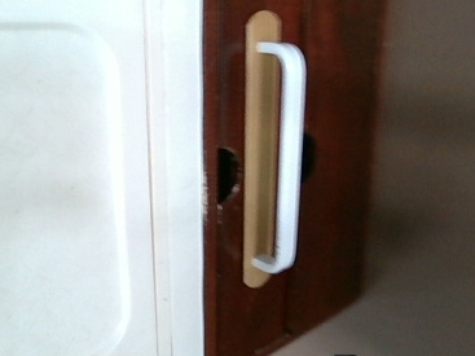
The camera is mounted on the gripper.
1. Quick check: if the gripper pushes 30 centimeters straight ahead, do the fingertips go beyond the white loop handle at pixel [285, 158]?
Yes.
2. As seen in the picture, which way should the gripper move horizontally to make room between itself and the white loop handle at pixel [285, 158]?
Left.
